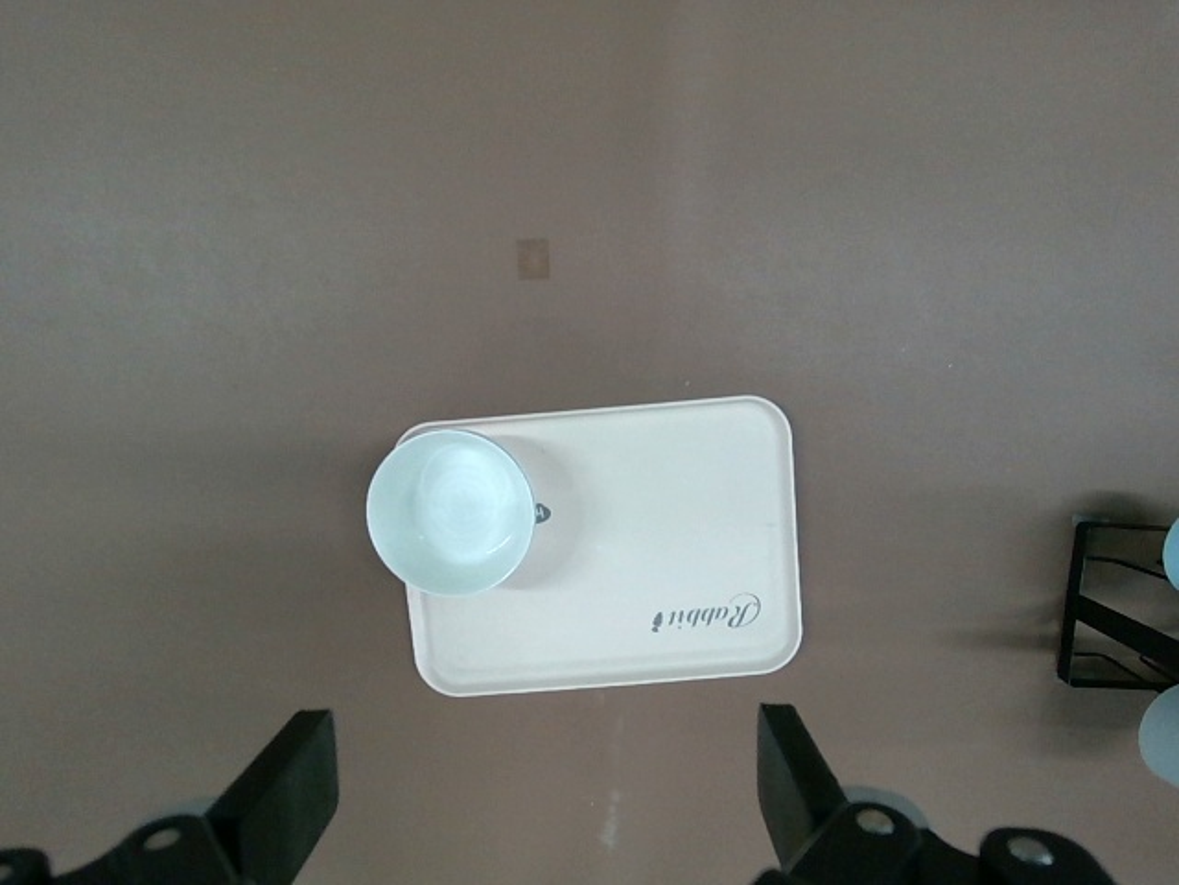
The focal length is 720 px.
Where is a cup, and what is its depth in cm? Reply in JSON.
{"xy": [455, 511], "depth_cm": 54.5}
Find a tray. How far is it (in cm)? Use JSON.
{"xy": [656, 576], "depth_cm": 56.2}
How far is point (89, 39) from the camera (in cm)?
52.5
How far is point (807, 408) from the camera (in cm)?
54.6
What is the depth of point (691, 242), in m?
0.533
